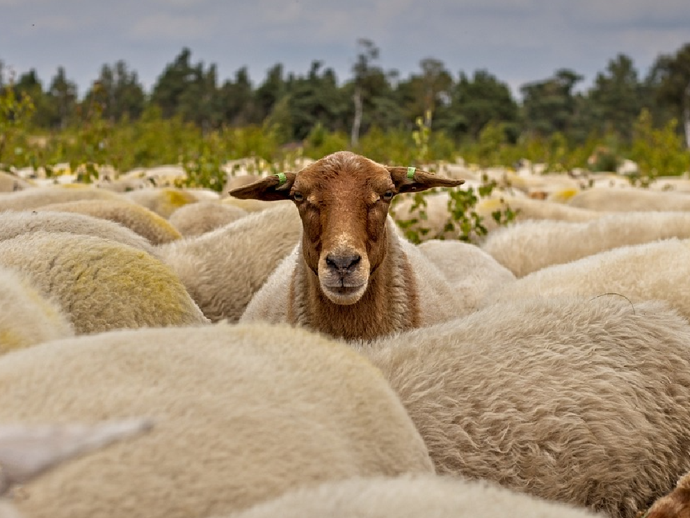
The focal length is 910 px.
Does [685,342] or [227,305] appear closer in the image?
[685,342]

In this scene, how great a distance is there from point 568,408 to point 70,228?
3058 millimetres

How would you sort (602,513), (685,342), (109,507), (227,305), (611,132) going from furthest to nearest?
(611,132) → (227,305) → (685,342) → (602,513) → (109,507)

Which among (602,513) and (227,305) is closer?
(602,513)

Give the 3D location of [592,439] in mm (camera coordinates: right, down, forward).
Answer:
(901, 656, 3368)

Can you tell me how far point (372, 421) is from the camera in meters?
2.48

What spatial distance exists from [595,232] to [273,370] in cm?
537

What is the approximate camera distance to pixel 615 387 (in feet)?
11.6

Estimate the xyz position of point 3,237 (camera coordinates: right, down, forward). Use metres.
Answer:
(-1.85, -0.11, 4.84)

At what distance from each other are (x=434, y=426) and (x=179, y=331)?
1017 millimetres

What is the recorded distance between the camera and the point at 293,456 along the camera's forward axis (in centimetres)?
218

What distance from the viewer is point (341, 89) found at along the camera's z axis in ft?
216

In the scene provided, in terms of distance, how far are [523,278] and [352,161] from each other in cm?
164

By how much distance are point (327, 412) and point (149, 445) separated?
1.74 ft

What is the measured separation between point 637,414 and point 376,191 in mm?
1817

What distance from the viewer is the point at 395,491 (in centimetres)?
204

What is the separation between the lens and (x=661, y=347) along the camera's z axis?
3.79 m

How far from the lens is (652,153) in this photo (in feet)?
81.8

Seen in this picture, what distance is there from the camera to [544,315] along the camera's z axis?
3776mm

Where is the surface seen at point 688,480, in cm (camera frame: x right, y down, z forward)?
(104, 67, 282)

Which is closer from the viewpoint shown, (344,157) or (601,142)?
(344,157)

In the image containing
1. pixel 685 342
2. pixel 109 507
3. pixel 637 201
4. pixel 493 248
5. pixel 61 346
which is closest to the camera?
pixel 109 507

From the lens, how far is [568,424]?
335 cm
